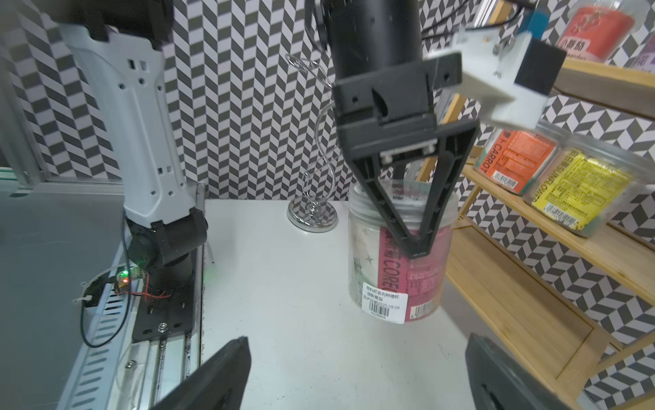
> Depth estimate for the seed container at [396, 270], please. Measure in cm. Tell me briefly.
The seed container at [396, 270] sits 16.0 centimeters from the camera.
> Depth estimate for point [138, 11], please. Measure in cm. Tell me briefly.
Point [138, 11] sits 21.0 centimeters from the camera.
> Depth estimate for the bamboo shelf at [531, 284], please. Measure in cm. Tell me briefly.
The bamboo shelf at [531, 284] sits 40.9 centimeters from the camera.
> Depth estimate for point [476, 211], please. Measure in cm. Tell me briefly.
Point [476, 211] sits 67.0 centimeters from the camera.
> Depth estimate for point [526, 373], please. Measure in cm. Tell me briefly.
Point [526, 373] sits 6.8 centimeters from the camera.
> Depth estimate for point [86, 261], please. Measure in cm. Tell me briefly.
Point [86, 261] sits 38.8 centimeters from the camera.
